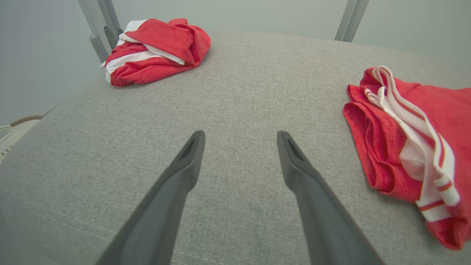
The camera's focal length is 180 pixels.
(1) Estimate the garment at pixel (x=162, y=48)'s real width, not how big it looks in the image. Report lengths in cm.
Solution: 9.2 cm
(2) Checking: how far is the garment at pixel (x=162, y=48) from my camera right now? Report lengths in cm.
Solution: 25.7 cm
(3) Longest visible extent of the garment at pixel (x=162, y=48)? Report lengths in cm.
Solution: 15.3 cm
